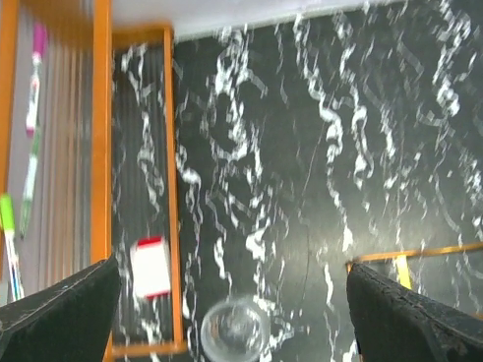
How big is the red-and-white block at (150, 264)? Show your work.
Physical size ~ 7.9 cm
Opposite edges: (148, 238), (153, 296)
Size in pixels = sqrt((153 - 148)**2 + (296 - 238)**2) = 58 px
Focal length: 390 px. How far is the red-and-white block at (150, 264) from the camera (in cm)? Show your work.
Depth = focal length * physical size / size in pixels = 390 * 7.9 / 58 = 53.1 cm
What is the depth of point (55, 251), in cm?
42.5
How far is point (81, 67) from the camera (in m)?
0.482
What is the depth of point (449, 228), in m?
0.517
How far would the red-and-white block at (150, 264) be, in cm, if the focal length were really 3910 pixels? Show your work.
Depth = focal length * physical size / size in pixels = 3910 * 7.9 / 58 = 532.6 cm
